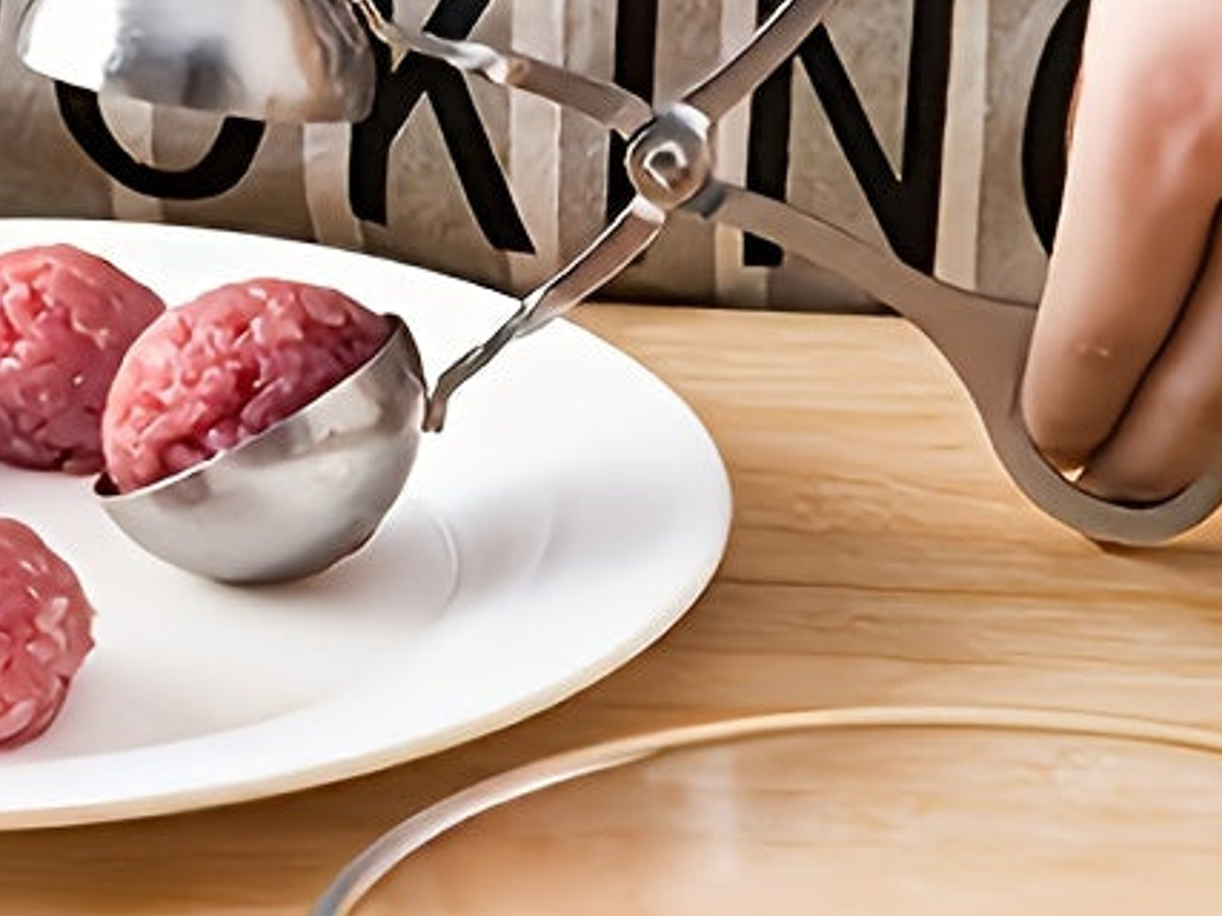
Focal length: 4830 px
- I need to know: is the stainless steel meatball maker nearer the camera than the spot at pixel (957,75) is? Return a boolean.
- true
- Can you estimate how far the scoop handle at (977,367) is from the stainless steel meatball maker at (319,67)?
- My estimate is 4.1 inches.
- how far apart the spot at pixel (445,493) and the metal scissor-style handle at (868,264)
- Somewhere around 2.9 inches.
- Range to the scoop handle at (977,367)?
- It's about 27.4 inches away.
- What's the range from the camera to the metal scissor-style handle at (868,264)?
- The depth is 26.7 inches.
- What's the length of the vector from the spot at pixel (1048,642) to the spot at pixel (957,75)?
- Estimated: 6.1 inches.
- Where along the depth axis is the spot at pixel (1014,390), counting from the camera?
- Somewhere near 27.4 inches.
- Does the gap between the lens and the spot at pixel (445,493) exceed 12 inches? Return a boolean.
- true
